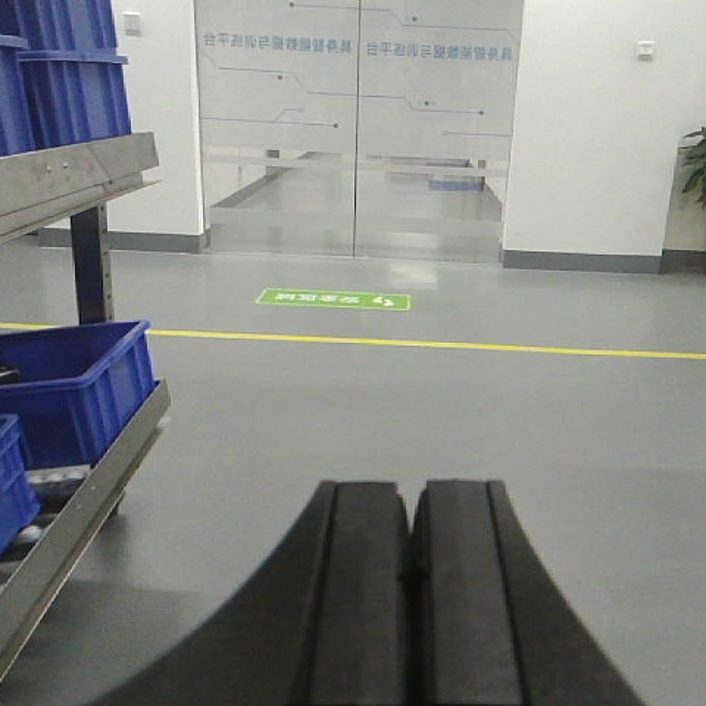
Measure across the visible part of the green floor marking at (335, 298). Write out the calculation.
Real span ≈ 74.1 cm
Endpoints: (261, 295), (411, 303)
Span in pixels = √((411 − 261)² + (303 − 295)²) = 150 px
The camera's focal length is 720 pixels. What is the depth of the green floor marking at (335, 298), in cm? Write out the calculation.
Distance = focal length × real span / span in pixels = 720 × 74.1 / 150 = 355.7 cm
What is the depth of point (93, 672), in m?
1.27
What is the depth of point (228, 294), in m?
3.54
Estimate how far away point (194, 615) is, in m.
1.41
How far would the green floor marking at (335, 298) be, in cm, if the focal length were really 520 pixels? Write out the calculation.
Distance = focal length × real span / span in pixels = 520 × 74.1 / 150 = 256.9 cm
